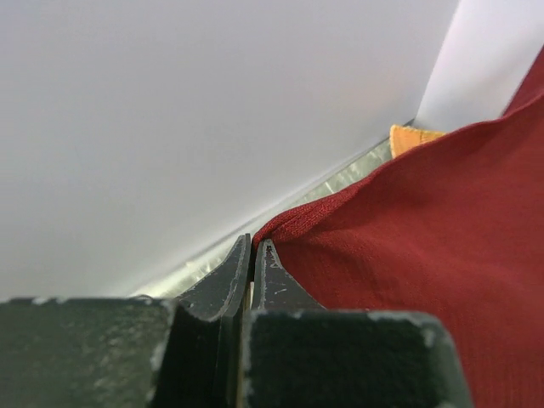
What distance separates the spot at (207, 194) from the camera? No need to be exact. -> 56 centimetres
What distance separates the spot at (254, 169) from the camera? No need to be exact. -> 61 centimetres
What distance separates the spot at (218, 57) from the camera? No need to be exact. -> 41 centimetres
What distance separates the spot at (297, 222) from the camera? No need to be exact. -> 15 centimetres
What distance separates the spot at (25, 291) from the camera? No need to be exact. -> 44 centimetres
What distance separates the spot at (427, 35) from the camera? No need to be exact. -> 70 centimetres
